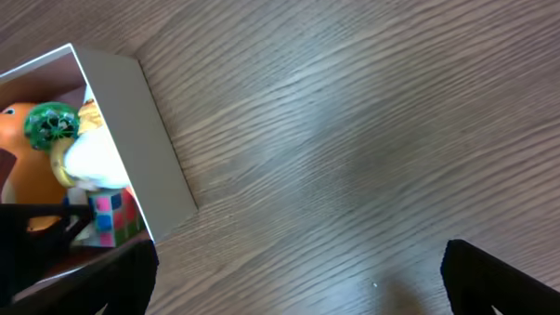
the green wheel-shaped toy @ (x=52, y=121) lateral side - left
the orange toy @ (x=32, y=185) offset left or right - left 28 cm
